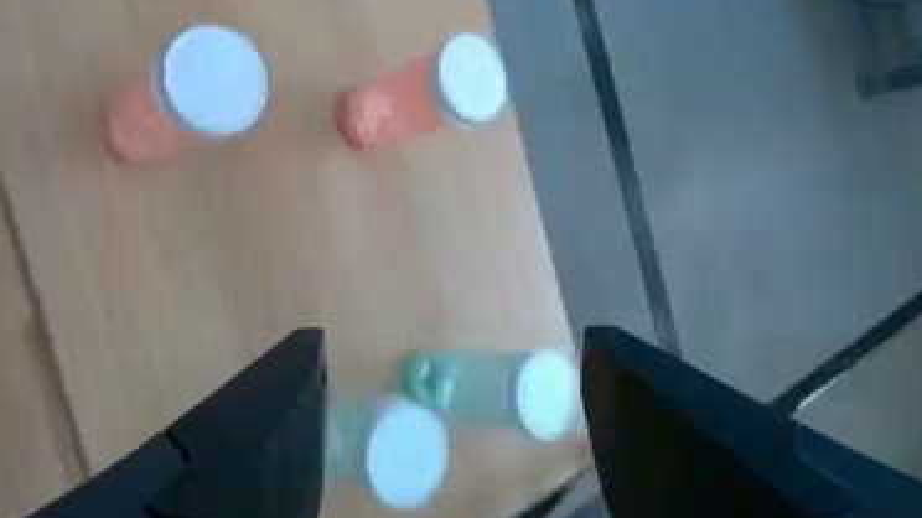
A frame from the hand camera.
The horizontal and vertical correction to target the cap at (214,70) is 5.3 cm left and 2.2 cm up.
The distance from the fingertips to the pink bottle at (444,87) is 13.8 cm.
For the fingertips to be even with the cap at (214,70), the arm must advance 9.5 cm.
